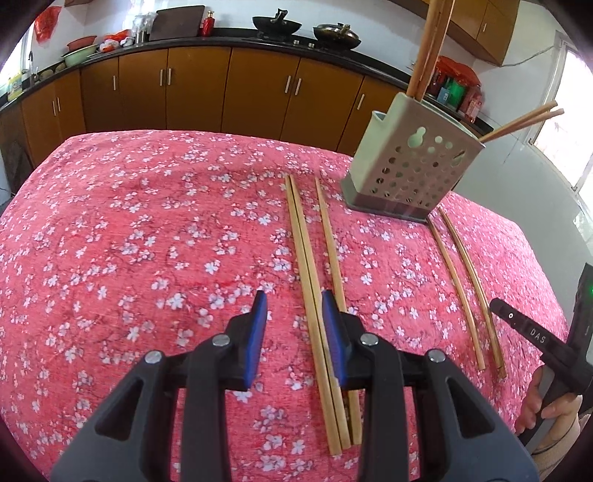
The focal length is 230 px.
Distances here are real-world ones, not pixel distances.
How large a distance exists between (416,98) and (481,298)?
0.756 ft

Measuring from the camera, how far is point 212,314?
133 millimetres

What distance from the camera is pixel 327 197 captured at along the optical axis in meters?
0.241

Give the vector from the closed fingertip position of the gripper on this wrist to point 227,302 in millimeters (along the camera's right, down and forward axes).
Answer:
(-44, 5, 11)

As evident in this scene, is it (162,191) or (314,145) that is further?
(314,145)

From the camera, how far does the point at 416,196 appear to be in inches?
9.07

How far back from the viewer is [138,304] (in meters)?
0.120

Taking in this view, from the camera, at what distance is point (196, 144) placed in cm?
25.2

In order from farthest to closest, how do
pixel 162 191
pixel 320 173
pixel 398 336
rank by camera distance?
pixel 320 173 > pixel 162 191 > pixel 398 336

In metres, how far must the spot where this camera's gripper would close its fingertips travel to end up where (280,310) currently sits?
0.022

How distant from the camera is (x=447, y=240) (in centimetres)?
25.6

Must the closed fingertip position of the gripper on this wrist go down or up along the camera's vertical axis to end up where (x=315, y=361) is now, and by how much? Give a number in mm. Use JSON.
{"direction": "down", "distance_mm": 40}

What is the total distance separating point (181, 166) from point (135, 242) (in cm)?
10.7

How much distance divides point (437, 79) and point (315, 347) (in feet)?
6.671

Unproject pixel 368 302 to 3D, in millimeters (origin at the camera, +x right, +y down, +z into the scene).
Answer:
(58, 47, 168)

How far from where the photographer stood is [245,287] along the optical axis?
151 mm

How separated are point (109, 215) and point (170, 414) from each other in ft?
0.598

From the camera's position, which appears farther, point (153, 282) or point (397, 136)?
point (397, 136)

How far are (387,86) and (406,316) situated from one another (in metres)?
1.310

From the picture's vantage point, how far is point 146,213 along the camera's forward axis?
0.168 metres

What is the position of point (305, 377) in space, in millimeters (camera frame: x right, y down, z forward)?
(6, 83, 122)

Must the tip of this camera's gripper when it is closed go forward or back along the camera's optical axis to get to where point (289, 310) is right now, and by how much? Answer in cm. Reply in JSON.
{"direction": "forward", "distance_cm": 1.9}

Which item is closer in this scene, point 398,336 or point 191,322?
point 191,322

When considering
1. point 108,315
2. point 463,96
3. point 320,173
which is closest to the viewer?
point 108,315

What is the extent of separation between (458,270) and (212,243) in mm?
271

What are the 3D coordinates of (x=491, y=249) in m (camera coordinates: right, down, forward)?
(0.345, 0.013, 0.290)

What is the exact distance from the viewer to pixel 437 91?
1219 millimetres
